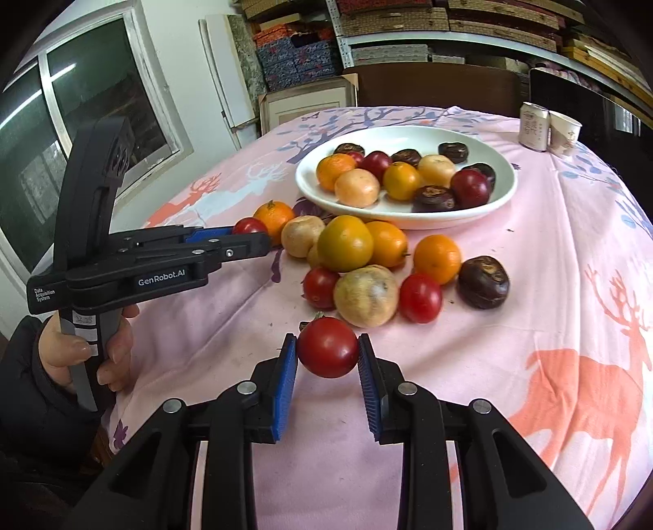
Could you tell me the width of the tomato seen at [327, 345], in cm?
2.9 cm
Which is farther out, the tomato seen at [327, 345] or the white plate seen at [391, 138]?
The white plate
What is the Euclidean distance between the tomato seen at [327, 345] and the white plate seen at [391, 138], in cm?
34.7 cm
